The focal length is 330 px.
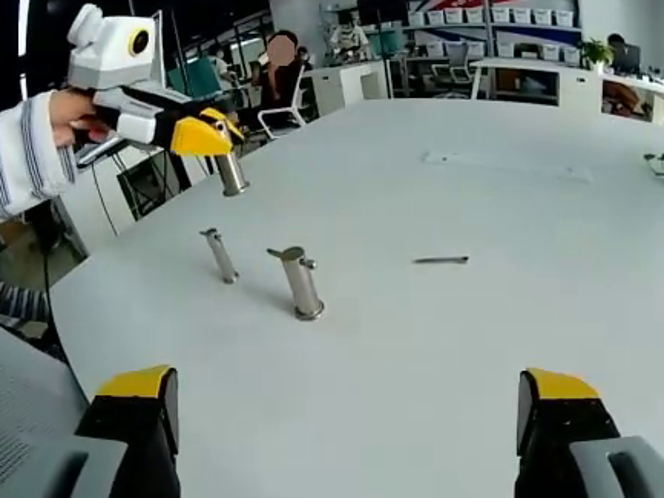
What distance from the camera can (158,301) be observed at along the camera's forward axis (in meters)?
0.334

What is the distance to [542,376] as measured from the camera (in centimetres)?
9.1

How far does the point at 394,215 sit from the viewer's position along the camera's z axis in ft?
1.298

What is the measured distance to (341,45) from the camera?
3833mm

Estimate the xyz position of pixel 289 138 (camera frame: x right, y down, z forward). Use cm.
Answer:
(-11.3, -29.0, 81.8)

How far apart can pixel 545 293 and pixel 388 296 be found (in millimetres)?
143

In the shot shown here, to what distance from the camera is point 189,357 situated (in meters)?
0.259

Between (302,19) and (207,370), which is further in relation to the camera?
(302,19)

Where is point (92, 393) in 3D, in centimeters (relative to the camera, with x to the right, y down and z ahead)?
(-22.9, 14.3, 22.7)

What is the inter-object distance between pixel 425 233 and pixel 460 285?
9.2 centimetres

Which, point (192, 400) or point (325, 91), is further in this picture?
point (325, 91)

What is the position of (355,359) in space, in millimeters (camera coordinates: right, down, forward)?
(17, 83, 235)

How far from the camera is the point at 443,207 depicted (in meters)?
0.389

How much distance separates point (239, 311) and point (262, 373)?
3.18 inches

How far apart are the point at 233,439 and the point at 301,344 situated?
9.6 cm

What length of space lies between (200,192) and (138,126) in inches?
16.61

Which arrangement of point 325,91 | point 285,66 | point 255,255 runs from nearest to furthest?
1. point 255,255
2. point 285,66
3. point 325,91

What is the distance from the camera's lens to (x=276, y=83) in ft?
7.460

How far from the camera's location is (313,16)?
4.677m

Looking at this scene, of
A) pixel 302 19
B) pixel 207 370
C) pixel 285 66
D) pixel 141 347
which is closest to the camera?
pixel 207 370

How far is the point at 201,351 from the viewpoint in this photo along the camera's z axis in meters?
0.263

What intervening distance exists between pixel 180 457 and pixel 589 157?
71.3 centimetres

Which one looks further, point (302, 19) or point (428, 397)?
point (302, 19)
